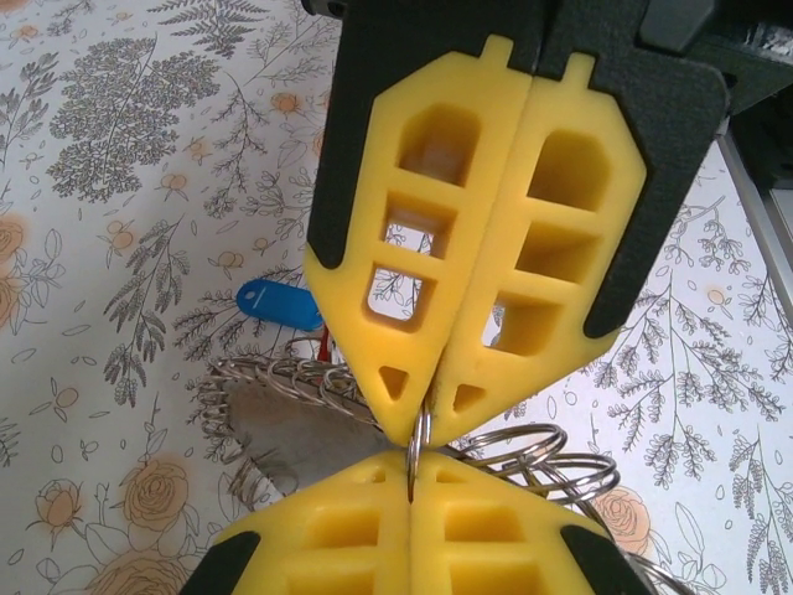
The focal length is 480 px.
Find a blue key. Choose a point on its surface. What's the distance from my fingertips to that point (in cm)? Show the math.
Where the fingertips would meet: pixel (409, 475), depth: about 9.4 cm
Blue key: pixel (278, 303), depth: about 24.7 cm
Forward = object depth - fingertip depth = 24.7 - 9.4 = 15.3 cm
Right of the fingertips: about -6.5 cm
Down from the fingertips: about -3.2 cm
Total distance = sqrt(forward^2 + right^2 + down^2) = sqrt(15.3^2 + (-6.5)^2 + (-3.2)^2) = 16.9 cm
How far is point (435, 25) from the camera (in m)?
0.06
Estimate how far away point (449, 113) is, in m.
0.07
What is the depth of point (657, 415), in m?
0.23
